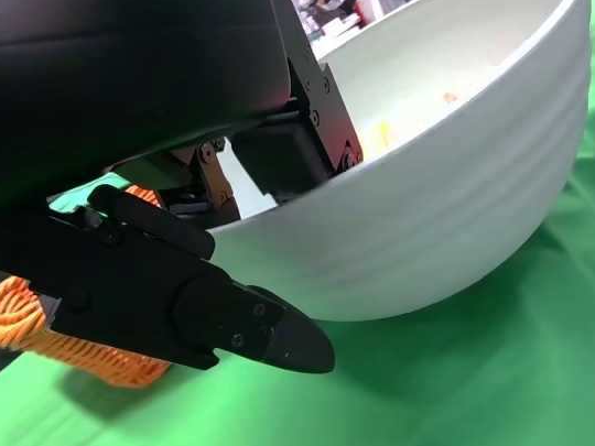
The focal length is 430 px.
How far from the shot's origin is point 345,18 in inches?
112.83

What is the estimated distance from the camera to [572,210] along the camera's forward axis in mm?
196

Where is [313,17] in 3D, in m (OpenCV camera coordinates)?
(0.108, -1.396, 2.923)

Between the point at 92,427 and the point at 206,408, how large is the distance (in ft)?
0.294

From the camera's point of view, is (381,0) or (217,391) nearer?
(217,391)

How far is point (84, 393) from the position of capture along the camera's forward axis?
294mm

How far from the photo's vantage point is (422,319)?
0.615 ft

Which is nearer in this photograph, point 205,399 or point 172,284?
point 172,284

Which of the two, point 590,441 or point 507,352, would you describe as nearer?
point 590,441

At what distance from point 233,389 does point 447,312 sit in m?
0.111

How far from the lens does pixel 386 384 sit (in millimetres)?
168

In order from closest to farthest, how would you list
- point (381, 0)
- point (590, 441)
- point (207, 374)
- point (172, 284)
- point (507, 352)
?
1. point (172, 284)
2. point (590, 441)
3. point (507, 352)
4. point (207, 374)
5. point (381, 0)

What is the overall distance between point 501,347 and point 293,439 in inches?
3.42

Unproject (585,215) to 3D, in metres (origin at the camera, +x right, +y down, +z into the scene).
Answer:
(0.128, -0.003, 0.189)

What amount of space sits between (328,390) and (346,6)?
305.2cm

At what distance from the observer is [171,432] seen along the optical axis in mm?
212

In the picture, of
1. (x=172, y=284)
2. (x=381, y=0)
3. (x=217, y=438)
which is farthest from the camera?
(x=381, y=0)

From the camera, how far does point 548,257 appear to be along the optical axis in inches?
7.09

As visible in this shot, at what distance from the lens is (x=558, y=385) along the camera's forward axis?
13.3 cm

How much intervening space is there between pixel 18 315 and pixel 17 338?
1.6 centimetres

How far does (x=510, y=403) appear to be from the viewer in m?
0.136

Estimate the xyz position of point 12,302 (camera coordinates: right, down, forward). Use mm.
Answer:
(-159, 44, 239)

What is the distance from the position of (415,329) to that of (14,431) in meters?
0.295
